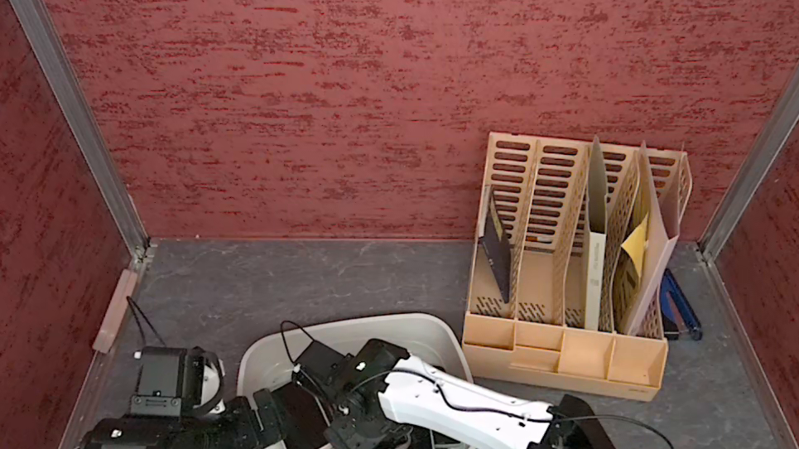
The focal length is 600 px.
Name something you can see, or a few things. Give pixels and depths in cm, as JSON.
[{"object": "dark blue booklet", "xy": [493, 241], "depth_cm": 112.0}]
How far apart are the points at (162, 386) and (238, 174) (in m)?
0.640
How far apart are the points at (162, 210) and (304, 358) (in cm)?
64.7
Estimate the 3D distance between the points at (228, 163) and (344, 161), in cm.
21.6
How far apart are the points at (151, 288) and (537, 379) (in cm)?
74.4
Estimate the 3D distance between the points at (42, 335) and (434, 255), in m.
0.711
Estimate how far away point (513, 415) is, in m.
0.579
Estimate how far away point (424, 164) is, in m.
1.119
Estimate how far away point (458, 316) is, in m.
1.009
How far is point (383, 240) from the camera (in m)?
1.262
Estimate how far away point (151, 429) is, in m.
0.541
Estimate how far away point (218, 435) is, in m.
0.667
